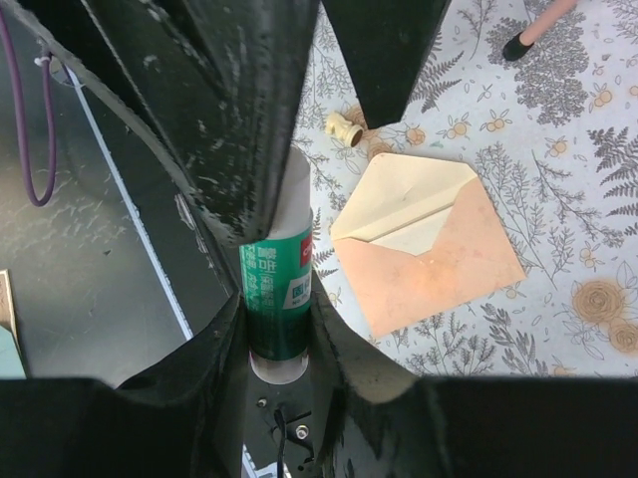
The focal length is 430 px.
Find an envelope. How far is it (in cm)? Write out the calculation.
Pixel: (425, 253)
Endpoints: (380, 155), (450, 307)
Size in pixels = √((450 − 380)² + (307 − 155)²) = 167 px
True size ≈ 17.1 cm
Depth = focal length × true size ÷ size in pixels = 430 × 17.1 ÷ 167 = 44.0 cm
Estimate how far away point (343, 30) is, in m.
0.139
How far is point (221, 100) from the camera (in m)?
0.073
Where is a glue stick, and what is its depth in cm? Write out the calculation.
Pixel: (275, 258)
Endpoints: (241, 263), (311, 266)
Size in pixels = √((311 − 241)² + (266 − 263)²) = 70 px
True size ≈ 1.9 cm
Depth = focal length × true size ÷ size in pixels = 430 × 1.9 ÷ 70 = 11.7 cm
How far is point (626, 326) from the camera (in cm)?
40.6
